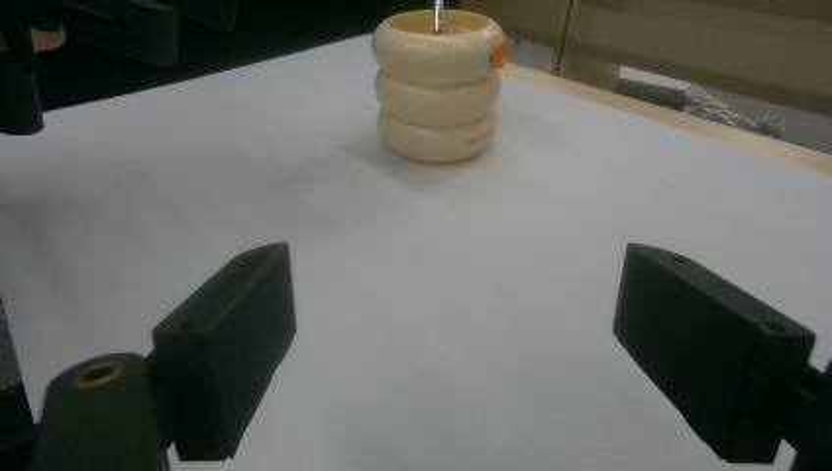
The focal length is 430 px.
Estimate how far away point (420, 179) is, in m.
0.334
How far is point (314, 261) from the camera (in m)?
0.263
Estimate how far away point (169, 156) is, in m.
0.361
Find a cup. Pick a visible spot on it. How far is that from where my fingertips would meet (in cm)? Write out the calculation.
Where the fingertips would meet: pixel (448, 268), depth ≈ 11.2 cm
Cup: pixel (438, 83), depth ≈ 30.4 cm
Ahead = object depth - fingertip depth = 30.4 - 11.2 = 19.2 cm
Right of the fingertips ≈ 0.8 cm
Down from the fingertips ≈ -11.8 cm
Total distance = √(ahead² + right² + down²) = √(19.2² + 0.8² + (-11.8)²) = 22.6 cm
